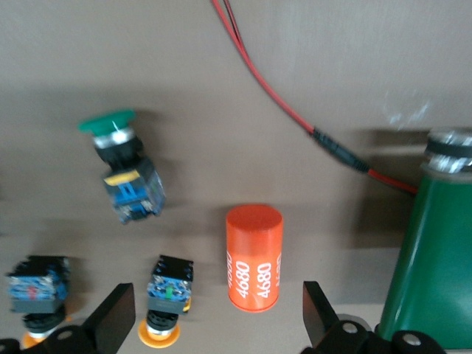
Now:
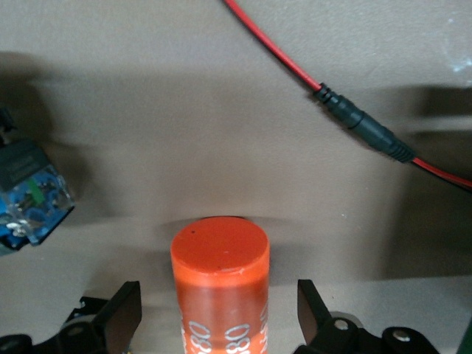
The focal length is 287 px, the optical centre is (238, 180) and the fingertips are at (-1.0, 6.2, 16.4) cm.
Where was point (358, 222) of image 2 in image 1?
[336, 209]
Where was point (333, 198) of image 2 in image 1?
[321, 194]
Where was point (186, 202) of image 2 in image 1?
[232, 194]
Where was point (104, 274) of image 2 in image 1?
[176, 240]
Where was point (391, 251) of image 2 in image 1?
[358, 229]
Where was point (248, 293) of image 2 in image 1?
[271, 245]
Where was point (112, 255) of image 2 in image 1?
[183, 227]
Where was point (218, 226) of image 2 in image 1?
[252, 208]
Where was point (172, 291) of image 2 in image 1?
[217, 253]
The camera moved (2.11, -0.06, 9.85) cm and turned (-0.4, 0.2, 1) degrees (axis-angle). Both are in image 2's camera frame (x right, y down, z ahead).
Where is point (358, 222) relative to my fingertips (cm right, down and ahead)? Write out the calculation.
Same point in image 1: (336, 209)
Lens distortion: small
Without the rotation = (336, 209) rotated by (0.4, -0.2, -1) degrees = (335, 205)
Shift in x = 335 - 358 = -23 px
Pixels from centre = 335 - 238 = 97 px
Depth = (focal length * move right - pixels from centre * move ahead) / shift = (287 * 2.11 - 97 * 9.85) / (-23) = (605.57 - 955.45) / (-23) = -349.88 / (-23) = 15.2 cm
Right of the camera = (x - centre x) * depth / focal length = (358 - 238) * 15.2 / 287 = 6.4 cm
Down from the camera = (y - centre y) * depth / focal length = (222 - 180) * 15.2 / 287 = 2.2 cm
Offset = (right, down, depth) - fingertips = (6.4, 2.2, 15.2) - (-1.0, 6.2, 16.4) = (7.4, -4.0, -1.2) cm
Between the fingers? no
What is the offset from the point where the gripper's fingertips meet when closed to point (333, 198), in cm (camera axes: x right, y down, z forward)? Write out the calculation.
Same point in image 1: (321, 194)
Lens distortion: small
Without the rotation = (321, 194) rotated by (0.4, -0.2, -1) degrees = (320, 191)
Shift in x = 320 - 333 = -13 px
Pixels from centre = 320 - 238 = 82 px
Depth = (focal length * move right - pixels from centre * move ahead) / shift = (287 * 2.11 - 82 * 9.85) / (-13) = (605.57 - 807.7) / (-13) = -202.13 / (-13) = 15.5 cm
Right of the camera = (x - centre x) * depth / focal length = (333 - 238) * 15.5 / 287 = 5.1 cm
Down from the camera = (y - centre y) * depth / focal length = (198 - 180) * 15.5 / 287 = 1.0 cm
Offset = (right, down, depth) - fingertips = (5.1, 1.0, 15.5) - (-1.0, 6.2, 16.4) = (6.1, -5.2, -0.9) cm
Between the fingers? no
